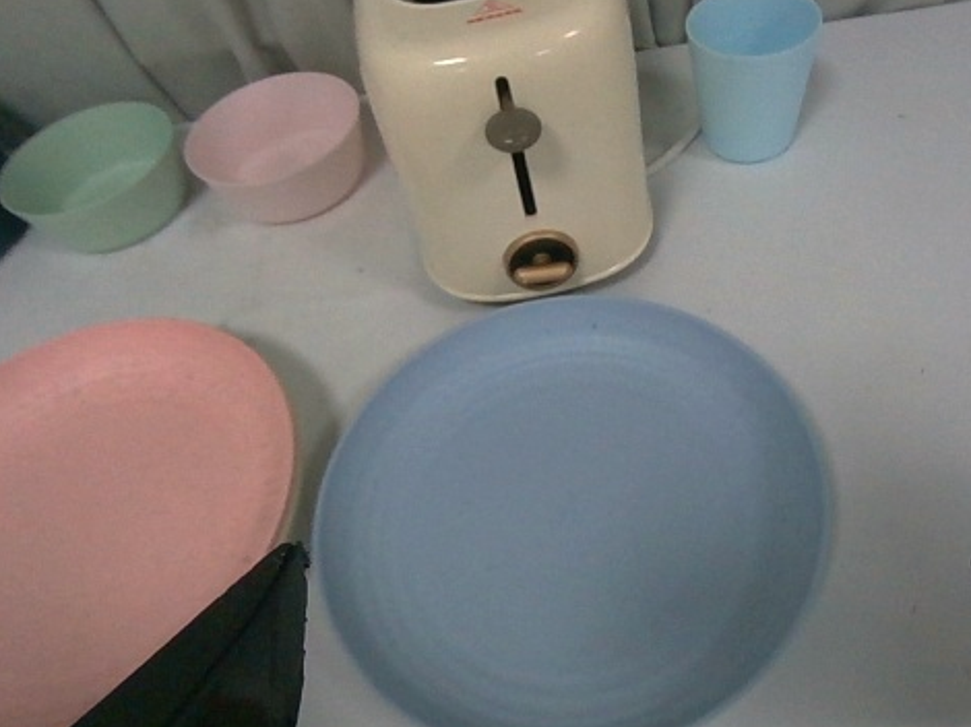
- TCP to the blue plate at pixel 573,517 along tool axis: 21.6 centimeters
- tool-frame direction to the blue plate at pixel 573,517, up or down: down
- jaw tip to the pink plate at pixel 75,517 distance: 40.4 centimeters
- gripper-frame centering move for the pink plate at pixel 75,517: 24.7 centimeters left, then 20.7 centimeters down
